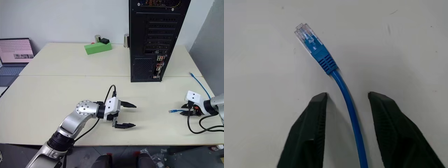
Q: how far away is the surface at (x=342, y=41) from the surface at (x=383, y=31)
A: Approx. 1.4 in
Q: From the camera, how far is the surface at (x=383, y=31)?
A: Approx. 4.4 in
Q: Please give distance of the surface at (x=357, y=120) from the surface at (x=354, y=108).
A: Approx. 0.4 in
Q: What's the distance from my viewpoint to the surface at (x=338, y=135)?
A: Approx. 4.1 in
